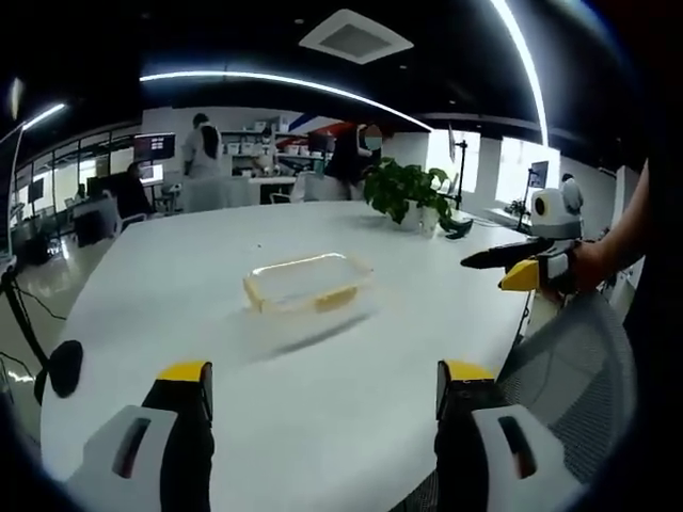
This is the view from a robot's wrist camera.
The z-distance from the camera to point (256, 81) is 3.47 meters.
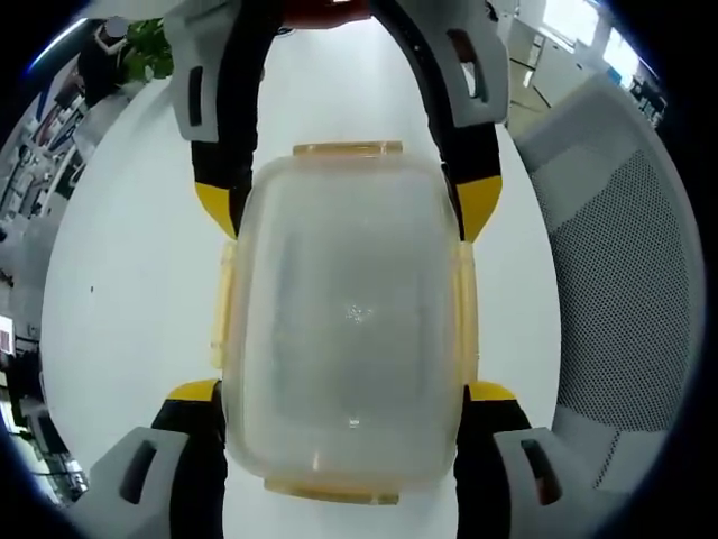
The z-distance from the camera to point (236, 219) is 0.12 meters.
